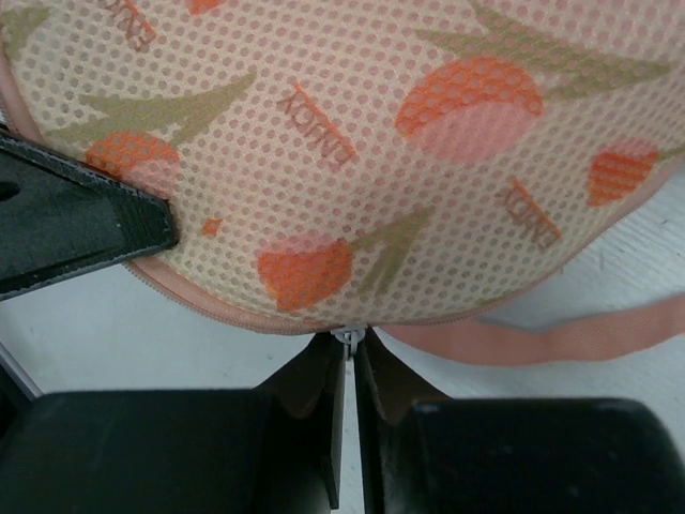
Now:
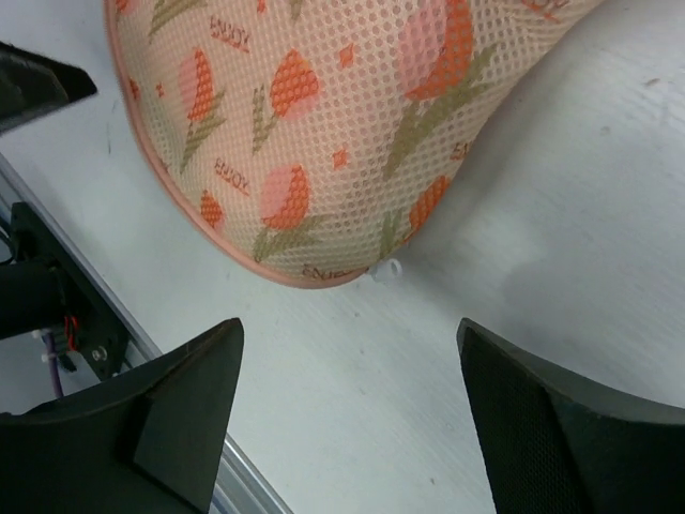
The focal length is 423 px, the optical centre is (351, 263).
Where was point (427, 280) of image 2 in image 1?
hidden
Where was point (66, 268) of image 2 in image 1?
[2, 389]
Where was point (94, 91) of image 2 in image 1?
moved
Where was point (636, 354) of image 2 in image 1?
hidden
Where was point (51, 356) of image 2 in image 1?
out of view
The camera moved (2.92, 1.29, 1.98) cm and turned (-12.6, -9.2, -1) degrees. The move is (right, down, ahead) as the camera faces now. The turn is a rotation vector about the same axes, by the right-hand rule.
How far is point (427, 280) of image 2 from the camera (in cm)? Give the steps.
Same point in image 1: hidden, so can't triangulate
Estimated depth ≈ 19.5 cm
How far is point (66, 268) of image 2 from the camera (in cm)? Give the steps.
Same point in image 1: (2, 389)
Lens distortion: small
Corrected for the turn = (2, 389) rotated by (12.6, 9.2, 1) degrees = (112, 280)
Disparity in x = 112 - 66 = 46 px
Pixels from centre = 112 - 351 = -239 px
Depth = (focal length · move right - pixels from centre · move ahead) / disparity = (423 · 2.92 - (-239) · 1.98) / 46 = (1235.16 - (-473.22)) / 46 = 1708.38 / 46 = 37.1 cm
